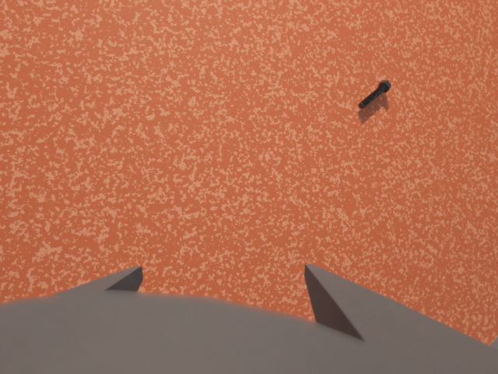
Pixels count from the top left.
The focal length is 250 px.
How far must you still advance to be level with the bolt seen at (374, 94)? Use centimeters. ~14.2 cm
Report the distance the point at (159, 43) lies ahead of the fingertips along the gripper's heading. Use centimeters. ~12.2 cm
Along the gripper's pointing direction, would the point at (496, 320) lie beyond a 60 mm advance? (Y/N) Y
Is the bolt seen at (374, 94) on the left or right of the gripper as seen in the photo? right
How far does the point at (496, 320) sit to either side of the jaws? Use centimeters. right by 24.6 cm
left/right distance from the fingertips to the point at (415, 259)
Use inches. right by 6.3 in
